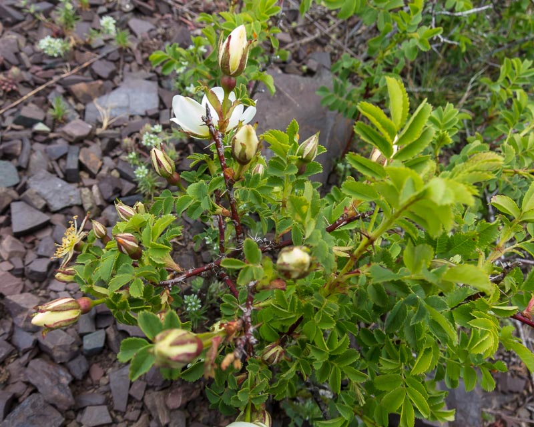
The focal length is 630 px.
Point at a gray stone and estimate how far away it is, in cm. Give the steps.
Position in the image: (305, 114)
Endpoints: (270, 71), (340, 153)
Size in the image = √((340 - 270)² + (153 - 71)²) = 108 px
Real size ≈ 10.6 cm
Distance = focal length · real size / size in the image = 630 · 10.6 / 108 = 61.8 cm
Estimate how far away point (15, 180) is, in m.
0.54
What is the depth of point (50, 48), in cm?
63.0
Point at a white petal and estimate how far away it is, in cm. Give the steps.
Position in the image: (189, 115)
Endpoints: (175, 95), (204, 136)
Size in the image = √((204 - 175)² + (136 - 95)²) = 50 px
Real size ≈ 2.7 cm
Distance = focal length · real size / size in the image = 630 · 2.7 / 50 = 34.0 cm
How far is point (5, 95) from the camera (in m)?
0.59
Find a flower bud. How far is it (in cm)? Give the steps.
Position in the image: (233, 52)
Endpoints: (229, 75), (239, 25)
Size in the image = √((239 - 229)² + (75 - 25)²) = 51 px
Real size ≈ 2.6 cm
Distance = focal length · real size / size in the image = 630 · 2.6 / 51 = 32.1 cm
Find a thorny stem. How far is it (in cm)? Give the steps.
Position in the image: (226, 175)
Endpoints: (206, 105), (242, 245)
Size in the image = √((242 - 206)² + (245 - 105)²) = 145 px
Real size ≈ 7.7 cm
Distance = focal length · real size / size in the image = 630 · 7.7 / 145 = 33.5 cm
